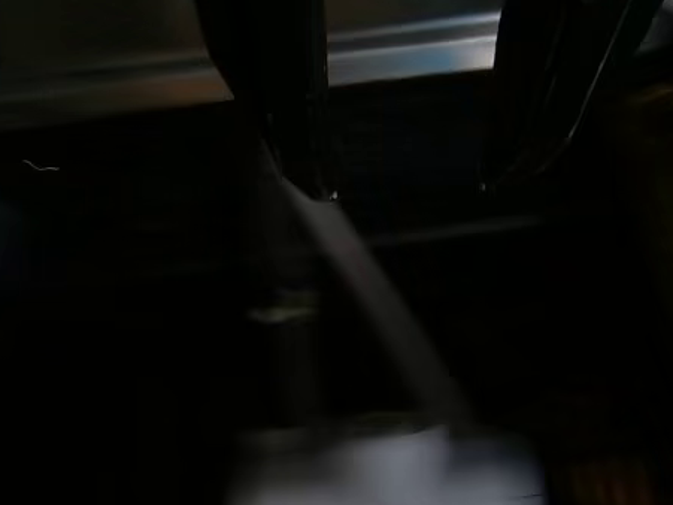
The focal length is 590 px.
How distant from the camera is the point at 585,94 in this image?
0.08 metres

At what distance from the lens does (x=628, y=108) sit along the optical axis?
395 millimetres

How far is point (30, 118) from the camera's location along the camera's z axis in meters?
0.37

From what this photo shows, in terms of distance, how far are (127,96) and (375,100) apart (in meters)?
0.15

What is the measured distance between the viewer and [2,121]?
1.229ft

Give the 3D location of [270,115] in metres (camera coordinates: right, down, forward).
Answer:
(-0.009, -0.018, 0.081)

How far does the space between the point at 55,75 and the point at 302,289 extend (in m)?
0.20

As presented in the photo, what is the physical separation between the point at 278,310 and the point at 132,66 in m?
0.17

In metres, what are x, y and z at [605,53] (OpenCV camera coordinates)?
(0.033, -0.024, 0.072)

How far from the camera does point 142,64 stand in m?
0.37

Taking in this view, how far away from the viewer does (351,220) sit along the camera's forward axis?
421 millimetres

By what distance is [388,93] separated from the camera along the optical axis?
377 millimetres

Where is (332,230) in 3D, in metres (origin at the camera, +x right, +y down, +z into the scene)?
(-0.002, -0.012, 0.327)

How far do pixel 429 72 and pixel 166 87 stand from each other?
163 millimetres

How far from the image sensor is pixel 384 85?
37.4cm

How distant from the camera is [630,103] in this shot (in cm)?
39.4
